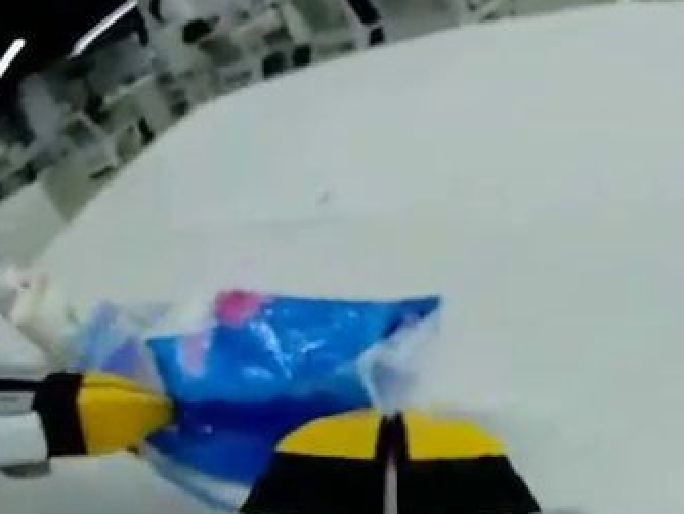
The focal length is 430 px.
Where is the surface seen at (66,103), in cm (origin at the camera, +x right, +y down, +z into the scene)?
(-352.9, -181.4, 442.8)

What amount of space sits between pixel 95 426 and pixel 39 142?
18.616 feet

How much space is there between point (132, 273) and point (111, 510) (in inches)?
12.22

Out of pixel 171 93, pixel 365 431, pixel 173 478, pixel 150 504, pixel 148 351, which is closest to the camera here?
pixel 365 431

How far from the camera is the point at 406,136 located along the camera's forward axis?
1.530ft

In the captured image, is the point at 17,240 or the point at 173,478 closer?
the point at 173,478

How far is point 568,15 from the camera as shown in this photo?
0.615 m

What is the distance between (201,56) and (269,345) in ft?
10.643

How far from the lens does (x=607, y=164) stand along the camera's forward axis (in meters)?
0.295

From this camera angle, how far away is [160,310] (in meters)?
0.360

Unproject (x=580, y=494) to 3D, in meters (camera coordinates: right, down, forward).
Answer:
(0.099, 0.107, 0.148)

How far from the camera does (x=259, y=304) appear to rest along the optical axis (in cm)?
20.6

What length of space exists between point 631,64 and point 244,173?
1.722 ft

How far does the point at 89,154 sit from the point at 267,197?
10.640 ft

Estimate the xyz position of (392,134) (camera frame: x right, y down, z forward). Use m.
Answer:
(0.057, -0.141, 0.484)

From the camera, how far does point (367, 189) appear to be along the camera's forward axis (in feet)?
1.349

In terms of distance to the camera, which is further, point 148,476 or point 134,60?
point 134,60

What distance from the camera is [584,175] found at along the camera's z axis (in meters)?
0.299

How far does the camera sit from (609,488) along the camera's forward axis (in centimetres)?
14.3

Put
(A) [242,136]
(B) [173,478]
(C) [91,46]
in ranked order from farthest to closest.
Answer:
(C) [91,46] → (A) [242,136] → (B) [173,478]

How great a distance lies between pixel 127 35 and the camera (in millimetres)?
4385

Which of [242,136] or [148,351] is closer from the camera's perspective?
[148,351]

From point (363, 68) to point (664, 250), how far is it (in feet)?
2.201
